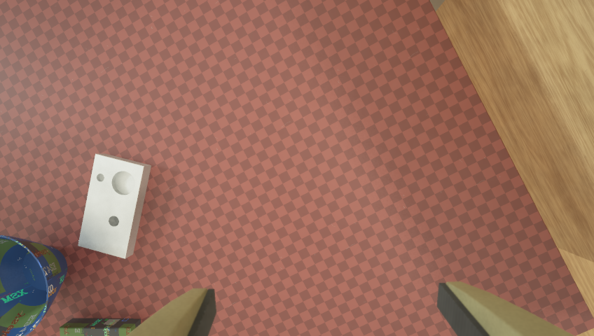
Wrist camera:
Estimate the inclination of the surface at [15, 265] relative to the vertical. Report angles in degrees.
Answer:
31
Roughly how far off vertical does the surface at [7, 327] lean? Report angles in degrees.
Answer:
26
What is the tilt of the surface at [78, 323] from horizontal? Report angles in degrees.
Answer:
90
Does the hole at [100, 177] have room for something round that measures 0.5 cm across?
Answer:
yes
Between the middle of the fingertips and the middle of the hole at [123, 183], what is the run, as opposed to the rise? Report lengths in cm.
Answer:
22.5
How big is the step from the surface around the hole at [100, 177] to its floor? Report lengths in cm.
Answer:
0.4
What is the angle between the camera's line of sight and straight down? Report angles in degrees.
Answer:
5
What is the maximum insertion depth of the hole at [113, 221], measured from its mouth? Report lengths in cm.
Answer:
1.0
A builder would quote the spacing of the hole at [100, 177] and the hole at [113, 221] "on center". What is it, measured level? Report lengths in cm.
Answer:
5.2
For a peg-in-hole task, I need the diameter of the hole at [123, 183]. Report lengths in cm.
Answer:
2.7
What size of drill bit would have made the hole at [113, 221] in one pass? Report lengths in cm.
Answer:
1.2
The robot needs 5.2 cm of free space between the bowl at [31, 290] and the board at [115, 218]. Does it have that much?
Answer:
no
